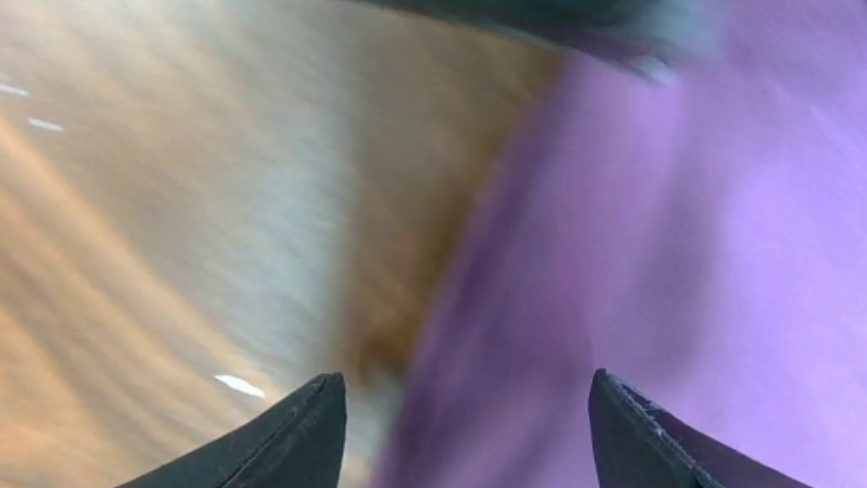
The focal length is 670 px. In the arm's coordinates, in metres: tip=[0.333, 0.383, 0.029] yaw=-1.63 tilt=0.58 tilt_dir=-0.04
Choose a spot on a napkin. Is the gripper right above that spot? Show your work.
Napkin: pixel (728, 317)
Going straight down, the gripper lands at: (466, 364)
Offset right in the image ~ 0.062 m
Offset up in the image ~ 0.013 m
Image right, in the arm's axes = (cos(yaw), sin(yaw)) = (cos(-1.63), sin(-1.63)) = (-0.059, -0.998)
Image up, in the arm's axes = (-sin(yaw), cos(yaw)) = (0.998, -0.059)
Move = offset right * image right + offset up * image up = 0.062 * (-0.059, -0.998) + 0.013 * (0.998, -0.059) = (0.009, -0.063) m
Goal = tip + move = (0.333, 0.383) + (0.009, -0.063) = (0.342, 0.320) m
Length of the move = sqrt(0.009**2 + (-0.063)**2) = 0.064 m
Lined up (within 0.02 m)? 0.064 >= 0.02, so no
